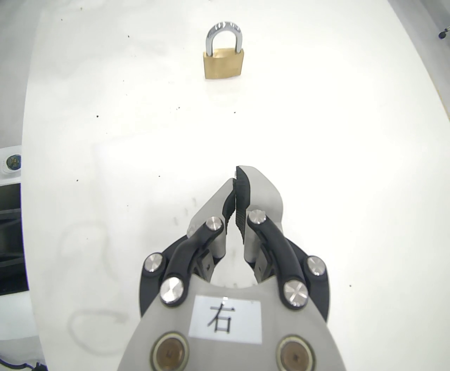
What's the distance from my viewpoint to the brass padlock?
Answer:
0.185 meters
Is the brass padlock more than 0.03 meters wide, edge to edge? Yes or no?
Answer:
yes
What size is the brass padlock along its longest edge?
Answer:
0.059 meters
